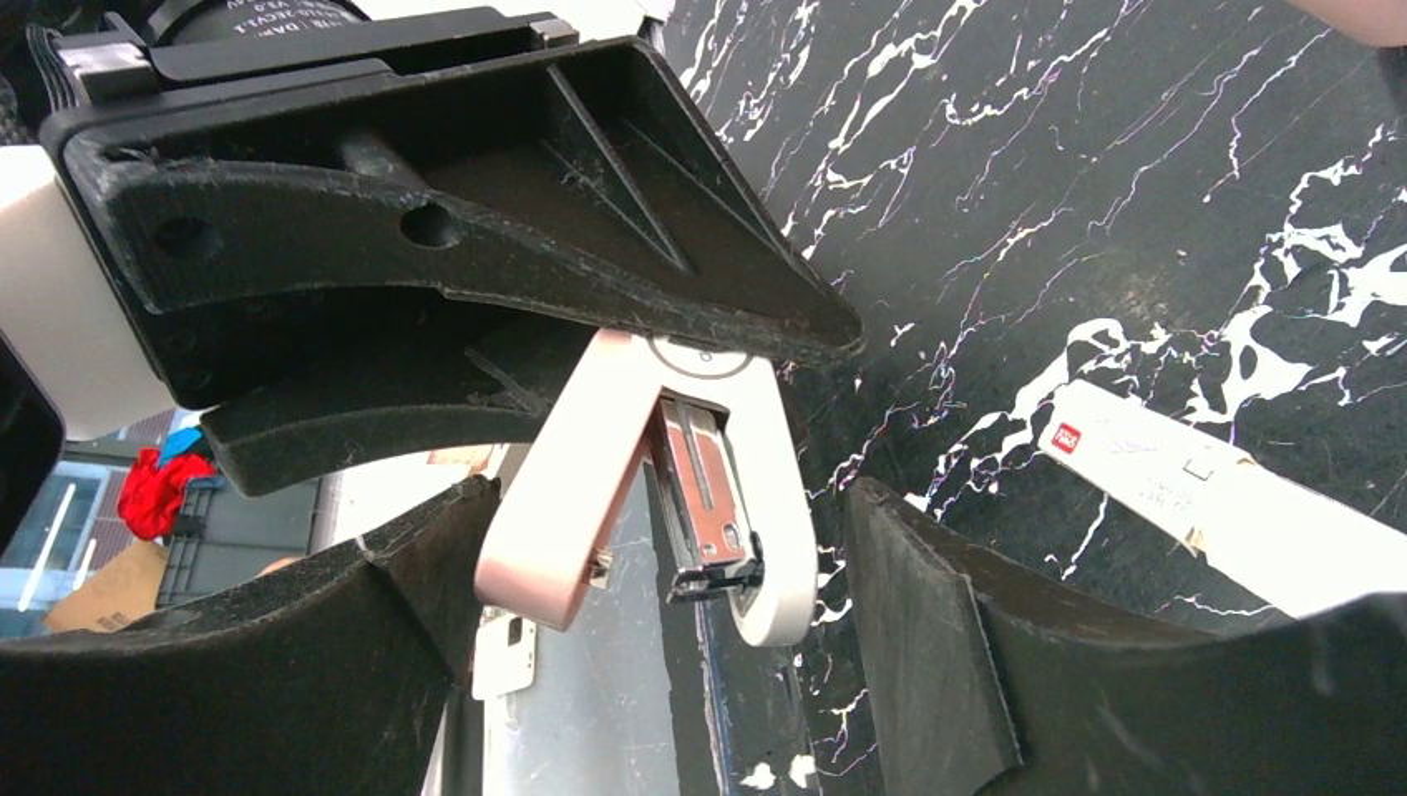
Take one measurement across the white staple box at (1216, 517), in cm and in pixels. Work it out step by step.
Real size ≈ 3.0 cm
Endpoints: (1198, 553), (1249, 454)
Size in the image = √((1249 − 1198)² + (553 − 454)²) = 111 px
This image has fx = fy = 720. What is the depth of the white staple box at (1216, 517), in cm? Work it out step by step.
Distance = focal length × real size ÷ size in the image = 720 × 3.0 ÷ 111 = 19.5 cm
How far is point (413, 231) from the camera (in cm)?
11.2
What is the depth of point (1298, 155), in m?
0.206
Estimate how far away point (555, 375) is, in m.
0.158
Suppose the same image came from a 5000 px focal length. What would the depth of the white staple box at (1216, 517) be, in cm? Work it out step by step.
Distance = focal length × real size ÷ size in the image = 5000 × 3.0 ÷ 111 = 135.1 cm
